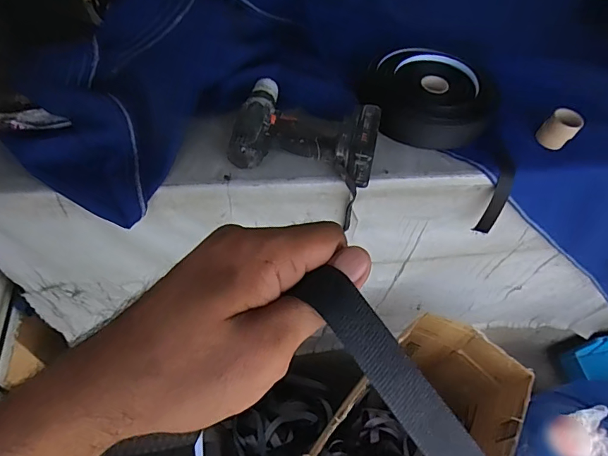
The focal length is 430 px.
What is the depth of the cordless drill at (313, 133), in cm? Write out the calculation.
Edge pixels: (234, 121), (375, 147)
Real size ≈ 21.3 cm
Apparent size = √((375 - 234)² + (147 - 121)²) = 143 px
Depth = focal length × real size / apparent size = 430 × 21.3 / 143 = 64.0 cm
